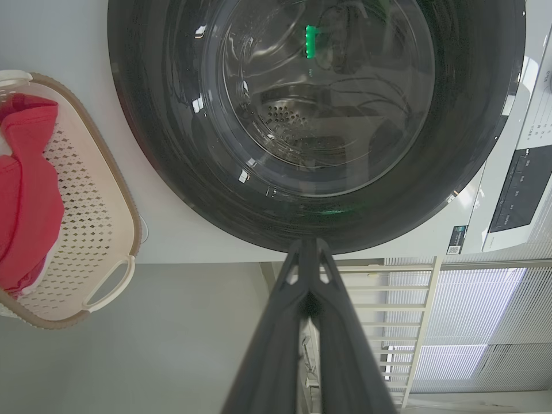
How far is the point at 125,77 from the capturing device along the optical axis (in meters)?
0.346

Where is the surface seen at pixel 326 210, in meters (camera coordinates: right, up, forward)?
(0.076, -0.005, 0.417)

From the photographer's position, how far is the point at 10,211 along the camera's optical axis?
1.098 feet

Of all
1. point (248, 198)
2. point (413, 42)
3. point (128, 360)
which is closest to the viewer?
point (413, 42)

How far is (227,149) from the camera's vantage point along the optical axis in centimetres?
42.4

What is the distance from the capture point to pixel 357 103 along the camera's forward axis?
0.363 metres

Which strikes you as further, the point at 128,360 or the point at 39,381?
the point at 128,360

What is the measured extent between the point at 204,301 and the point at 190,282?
0.123 meters

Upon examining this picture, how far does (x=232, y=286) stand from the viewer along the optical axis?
4.135ft

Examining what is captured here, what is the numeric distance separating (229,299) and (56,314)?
879 millimetres

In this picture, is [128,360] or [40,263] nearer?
[40,263]

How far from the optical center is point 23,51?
386mm

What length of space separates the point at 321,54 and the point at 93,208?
0.427m

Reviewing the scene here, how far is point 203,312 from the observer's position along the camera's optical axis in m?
0.998

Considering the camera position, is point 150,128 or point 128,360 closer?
point 150,128

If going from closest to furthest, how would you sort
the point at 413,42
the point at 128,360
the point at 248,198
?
the point at 413,42 → the point at 248,198 → the point at 128,360

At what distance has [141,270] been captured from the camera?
2.330ft

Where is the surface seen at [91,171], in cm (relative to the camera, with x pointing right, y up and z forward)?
(-28.3, 5.5, 45.6)

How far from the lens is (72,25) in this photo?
1.170ft

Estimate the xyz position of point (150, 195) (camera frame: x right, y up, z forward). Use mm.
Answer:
(-205, 19, 487)

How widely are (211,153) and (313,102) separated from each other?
16.1cm

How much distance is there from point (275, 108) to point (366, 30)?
156 mm

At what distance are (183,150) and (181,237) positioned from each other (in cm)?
19.5
